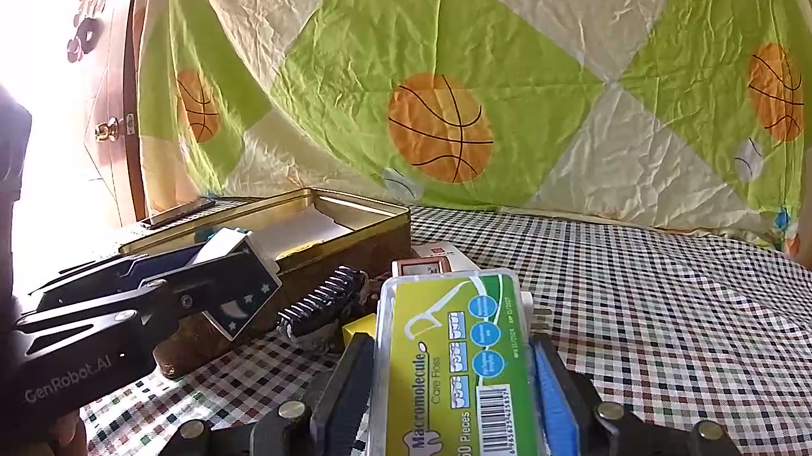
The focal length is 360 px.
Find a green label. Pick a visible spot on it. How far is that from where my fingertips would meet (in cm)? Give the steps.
Where the fingertips would meet: pixel (451, 346), depth ≈ 12.9 cm
Green label: pixel (459, 402), depth ≈ 9.5 cm
Ahead = object depth - fingertip depth = 9.5 - 12.9 = -3.4 cm
Right of the fingertips ≈ 0.2 cm
Down from the fingertips ≈ 0.8 cm
Total distance = sqrt(ahead^2 + right^2 + down^2) = sqrt((-3.4)^2 + 0.2^2 + 0.8^2) = 3.5 cm
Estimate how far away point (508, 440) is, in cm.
8.6
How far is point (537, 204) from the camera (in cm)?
50.1
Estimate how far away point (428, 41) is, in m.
0.44
